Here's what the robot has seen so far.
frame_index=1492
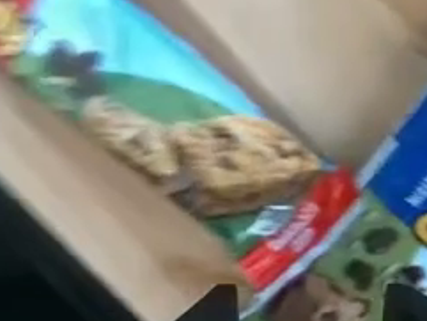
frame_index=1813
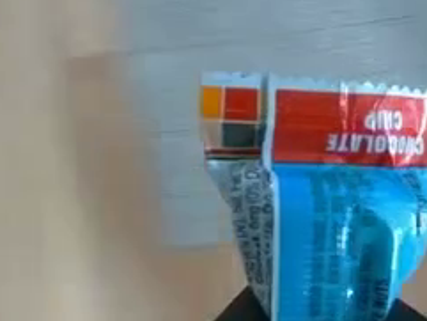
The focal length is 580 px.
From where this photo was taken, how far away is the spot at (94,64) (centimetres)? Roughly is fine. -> 21 centimetres
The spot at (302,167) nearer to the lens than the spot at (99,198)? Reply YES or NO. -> YES
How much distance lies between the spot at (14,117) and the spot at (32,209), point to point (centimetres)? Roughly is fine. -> 3 centimetres
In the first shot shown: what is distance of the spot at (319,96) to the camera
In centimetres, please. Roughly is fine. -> 14 centimetres
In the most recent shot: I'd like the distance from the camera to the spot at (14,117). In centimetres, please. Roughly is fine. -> 21 centimetres
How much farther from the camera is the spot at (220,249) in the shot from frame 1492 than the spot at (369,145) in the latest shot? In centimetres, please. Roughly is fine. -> 9 centimetres
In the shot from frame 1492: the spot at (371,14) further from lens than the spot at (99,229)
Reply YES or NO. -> NO
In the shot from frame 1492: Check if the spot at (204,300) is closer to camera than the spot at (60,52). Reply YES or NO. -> YES
